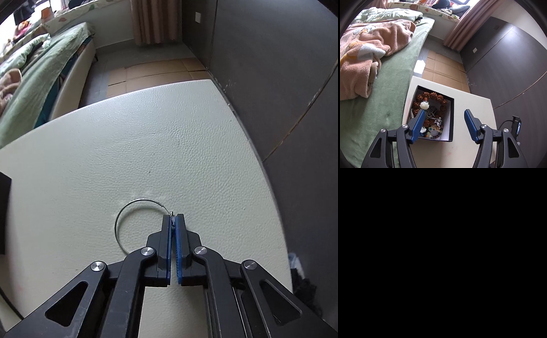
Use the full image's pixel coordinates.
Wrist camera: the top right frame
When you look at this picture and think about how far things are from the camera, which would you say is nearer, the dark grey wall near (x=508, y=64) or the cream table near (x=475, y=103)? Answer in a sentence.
The nearer to the camera, of the dark grey wall near (x=508, y=64) and the cream table near (x=475, y=103), is the cream table.
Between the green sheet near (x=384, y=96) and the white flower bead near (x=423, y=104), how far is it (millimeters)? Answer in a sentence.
As the crow flies, the white flower bead near (x=423, y=104) to the green sheet near (x=384, y=96) is 121 mm.
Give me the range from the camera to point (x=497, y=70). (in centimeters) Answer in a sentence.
Measured from the camera, point (x=497, y=70) is 75.3 cm away.
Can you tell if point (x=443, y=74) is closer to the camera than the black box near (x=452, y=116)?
no
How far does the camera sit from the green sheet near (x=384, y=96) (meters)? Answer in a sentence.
The estimated depth of the green sheet near (x=384, y=96) from the camera is 0.174 m.
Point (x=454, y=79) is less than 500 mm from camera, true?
no
